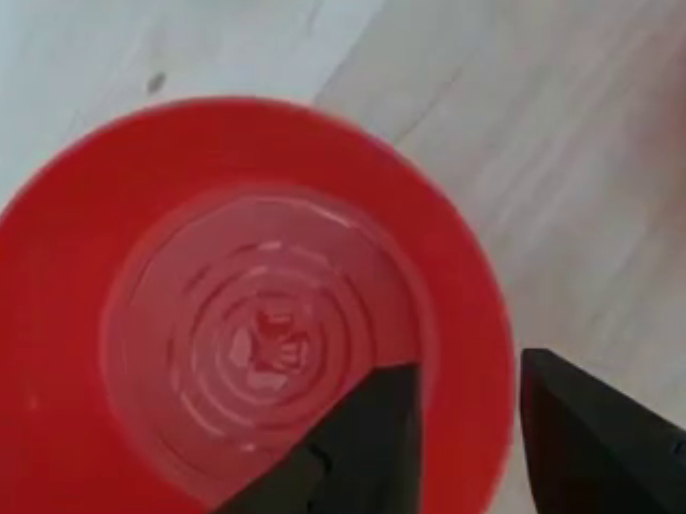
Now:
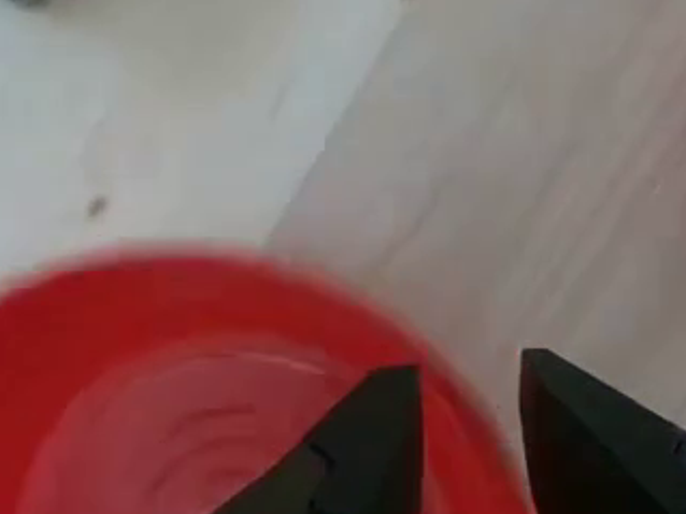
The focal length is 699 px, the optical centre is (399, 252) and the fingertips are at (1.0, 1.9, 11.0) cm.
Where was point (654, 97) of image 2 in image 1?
[612, 36]
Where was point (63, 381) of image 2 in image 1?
[121, 220]
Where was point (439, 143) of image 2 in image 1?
[443, 55]
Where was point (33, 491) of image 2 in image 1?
[108, 324]
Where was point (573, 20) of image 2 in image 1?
out of view
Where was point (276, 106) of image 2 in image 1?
[313, 11]
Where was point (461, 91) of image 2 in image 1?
[463, 16]
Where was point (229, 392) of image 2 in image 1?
[269, 232]
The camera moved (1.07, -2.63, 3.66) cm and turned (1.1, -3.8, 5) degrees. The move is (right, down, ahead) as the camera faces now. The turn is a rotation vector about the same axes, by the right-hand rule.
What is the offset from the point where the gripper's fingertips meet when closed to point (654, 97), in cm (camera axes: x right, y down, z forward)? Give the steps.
In image 1: (612, 36)
Lens distortion: small
Without the rotation = (612, 36) rotated by (-1.1, 3.8, -5) degrees = (643, 26)
Disparity in y = 26 - 97 = -71 px
Pixels from centre = 26 - 252 = -226 px
Depth = (focal length * move down - pixels from centre * move ahead) / disparity = (699 * (-2.63) - (-226) * 3.66) / (-71) = (-1838.37 - (-827.16)) / (-71) = -1011.21 / (-71) = 14.2 cm
Right of the camera = (x - centre x) * depth / focal length = (654 - 399) * 14.2 / 699 = 5.2 cm
Down from the camera = (y - centre y) * depth / focal length = (97 - 252) * 14.2 / 699 = -3.1 cm
From the fingertips = (right, down, depth) - fingertips = (5.2, -3.1, 14.2) - (1.0, 1.9, 11.0) = (4.2, -5.0, 3.2) cm
Between the fingers? no
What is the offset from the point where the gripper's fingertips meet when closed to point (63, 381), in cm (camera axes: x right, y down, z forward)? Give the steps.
In image 1: (121, 220)
Lens distortion: small
Without the rotation = (121, 220) rotated by (-1.1, 3.8, -5) degrees = (172, 256)
Disparity in y = 256 - 381 = -125 px
Pixels from centre = 256 - 252 = 4 px
Depth = (focal length * move down - pixels from centre * move ahead) / disparity = (699 * (-2.63) - 4 * 3.66) / (-125) = (-1838.37 - 14.64) / (-125) = -1853.01 / (-125) = 14.8 cm
Right of the camera = (x - centre x) * depth / focal length = (63 - 399) * 14.8 / 699 = -7.1 cm
Down from the camera = (y - centre y) * depth / focal length = (381 - 252) * 14.8 / 699 = 2.7 cm
From the fingertips = (right, down, depth) - fingertips = (-7.1, 2.7, 14.8) - (1.0, 1.9, 11.0) = (-8.1, 0.8, 3.8) cm
Between the fingers? no
